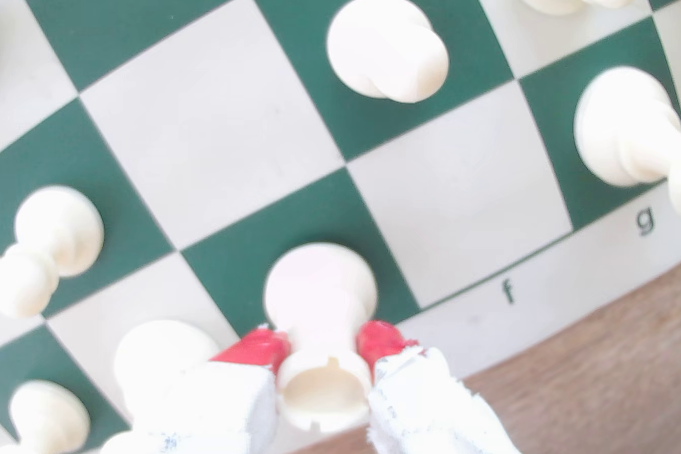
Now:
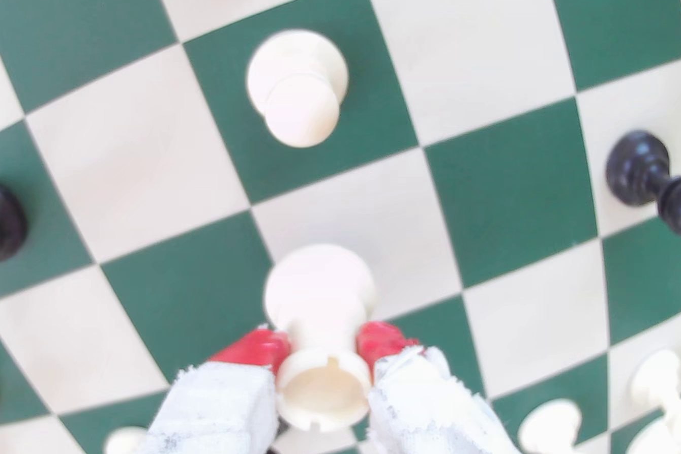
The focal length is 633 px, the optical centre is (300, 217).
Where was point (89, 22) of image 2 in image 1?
out of view
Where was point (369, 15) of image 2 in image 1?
out of view
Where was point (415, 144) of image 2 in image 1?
out of view
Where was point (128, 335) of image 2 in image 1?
out of view
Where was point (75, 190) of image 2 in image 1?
out of view
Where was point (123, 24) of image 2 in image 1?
out of view
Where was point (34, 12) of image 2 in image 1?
out of view
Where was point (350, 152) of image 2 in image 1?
out of view
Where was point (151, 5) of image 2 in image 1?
out of view
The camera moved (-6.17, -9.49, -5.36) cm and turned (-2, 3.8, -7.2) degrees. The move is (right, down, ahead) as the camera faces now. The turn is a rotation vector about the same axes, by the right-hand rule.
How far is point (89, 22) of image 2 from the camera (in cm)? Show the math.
In image 1: out of view, so can't triangulate
Depth ≈ 11.4 cm
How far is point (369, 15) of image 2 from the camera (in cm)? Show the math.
In image 1: out of view, so can't triangulate
Depth ≈ 11.6 cm
